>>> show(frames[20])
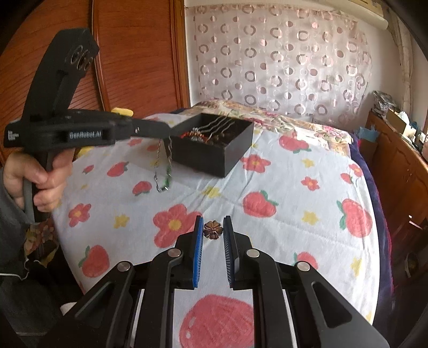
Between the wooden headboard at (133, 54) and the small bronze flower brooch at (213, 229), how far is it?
about 1169 millimetres

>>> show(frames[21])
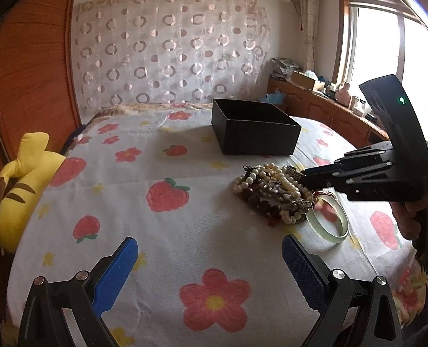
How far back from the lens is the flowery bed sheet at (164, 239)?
about 150 millimetres

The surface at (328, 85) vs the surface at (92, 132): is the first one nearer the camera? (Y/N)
N

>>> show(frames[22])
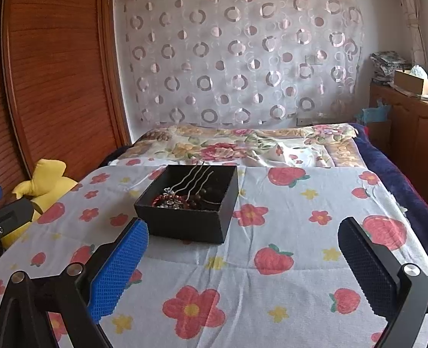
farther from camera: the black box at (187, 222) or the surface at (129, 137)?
the surface at (129, 137)

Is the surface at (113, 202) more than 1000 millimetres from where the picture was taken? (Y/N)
N

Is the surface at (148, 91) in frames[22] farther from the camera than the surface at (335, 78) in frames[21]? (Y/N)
Y

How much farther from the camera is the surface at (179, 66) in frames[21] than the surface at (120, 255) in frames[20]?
1579 millimetres

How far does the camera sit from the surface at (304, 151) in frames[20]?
about 325 millimetres

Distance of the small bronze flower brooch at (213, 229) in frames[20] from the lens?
about 123 millimetres

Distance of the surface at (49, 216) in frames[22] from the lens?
about 405 millimetres

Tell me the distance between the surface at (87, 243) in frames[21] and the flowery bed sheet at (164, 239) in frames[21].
about 81 millimetres

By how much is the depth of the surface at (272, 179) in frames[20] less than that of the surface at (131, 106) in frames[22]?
2046 millimetres

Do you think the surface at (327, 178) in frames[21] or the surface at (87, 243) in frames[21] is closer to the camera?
the surface at (87, 243) in frames[21]

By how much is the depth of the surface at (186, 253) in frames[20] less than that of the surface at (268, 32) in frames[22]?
1656 millimetres

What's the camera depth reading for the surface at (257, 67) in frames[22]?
about 1915 millimetres

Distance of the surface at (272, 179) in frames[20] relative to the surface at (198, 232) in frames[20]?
about 197 millimetres

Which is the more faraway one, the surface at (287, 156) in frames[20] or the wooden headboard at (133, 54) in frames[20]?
the wooden headboard at (133, 54) in frames[20]

